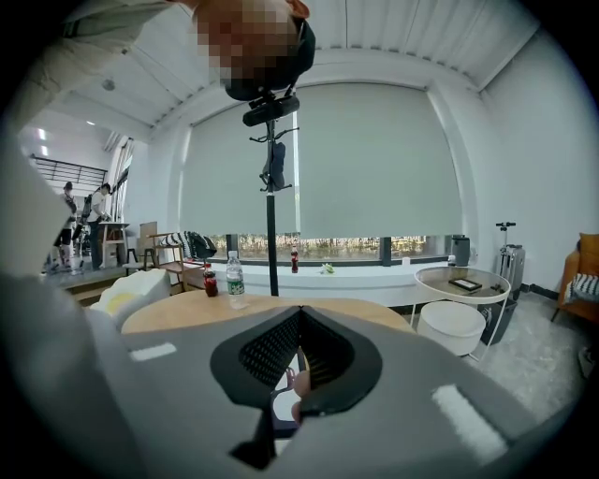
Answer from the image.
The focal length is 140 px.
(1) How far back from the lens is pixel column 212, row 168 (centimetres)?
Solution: 148.7
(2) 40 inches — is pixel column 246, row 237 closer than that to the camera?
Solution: no
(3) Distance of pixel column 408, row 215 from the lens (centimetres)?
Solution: 109.2
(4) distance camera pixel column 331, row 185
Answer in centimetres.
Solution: 122.9
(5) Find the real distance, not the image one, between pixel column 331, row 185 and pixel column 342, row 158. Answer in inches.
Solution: 11.4
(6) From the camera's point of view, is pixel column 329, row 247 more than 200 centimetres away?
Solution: no
